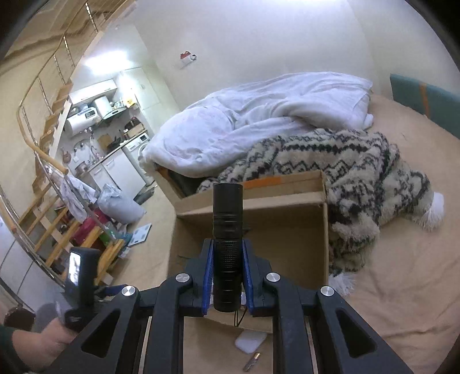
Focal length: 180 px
In the real world, how wide is the black flashlight?
(a) 3.0 cm (b) 1.7 cm
b
Depth to the black flashlight, please.
(a) 10.6 cm (b) 17.1 cm
a
